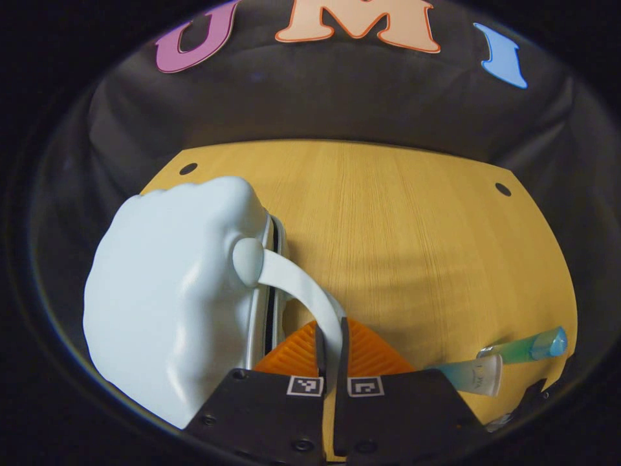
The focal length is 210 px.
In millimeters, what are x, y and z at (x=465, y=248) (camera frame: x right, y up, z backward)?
(252, -28, -269)

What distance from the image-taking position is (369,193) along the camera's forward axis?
0.355m

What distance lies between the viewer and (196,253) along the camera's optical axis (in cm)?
13.2

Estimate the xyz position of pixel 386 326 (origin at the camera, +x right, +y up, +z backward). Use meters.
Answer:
(0.089, -0.130, -0.216)

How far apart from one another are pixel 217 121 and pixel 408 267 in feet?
1.994

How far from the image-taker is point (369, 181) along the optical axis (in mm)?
376

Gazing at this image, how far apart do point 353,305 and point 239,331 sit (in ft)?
0.493

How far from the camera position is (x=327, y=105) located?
404 mm

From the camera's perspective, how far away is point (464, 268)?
0.249 m

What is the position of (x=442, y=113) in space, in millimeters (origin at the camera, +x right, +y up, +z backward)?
(314, 345, -354)

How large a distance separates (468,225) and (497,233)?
8.0cm

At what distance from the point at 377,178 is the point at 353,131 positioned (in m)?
0.192

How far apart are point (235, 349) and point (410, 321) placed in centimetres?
20.5

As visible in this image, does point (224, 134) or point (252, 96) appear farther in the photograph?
point (224, 134)

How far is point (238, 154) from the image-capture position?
482 millimetres

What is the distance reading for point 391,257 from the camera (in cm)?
27.5

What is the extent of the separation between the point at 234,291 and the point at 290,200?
24.8 cm

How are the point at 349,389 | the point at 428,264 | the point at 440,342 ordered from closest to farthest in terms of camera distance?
the point at 349,389, the point at 440,342, the point at 428,264

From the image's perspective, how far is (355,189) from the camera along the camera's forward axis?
36.5cm

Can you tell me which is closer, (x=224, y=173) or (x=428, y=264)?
(x=428, y=264)

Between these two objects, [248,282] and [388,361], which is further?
[248,282]

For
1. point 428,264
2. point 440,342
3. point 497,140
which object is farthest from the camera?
point 497,140

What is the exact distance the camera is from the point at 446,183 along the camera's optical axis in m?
0.366
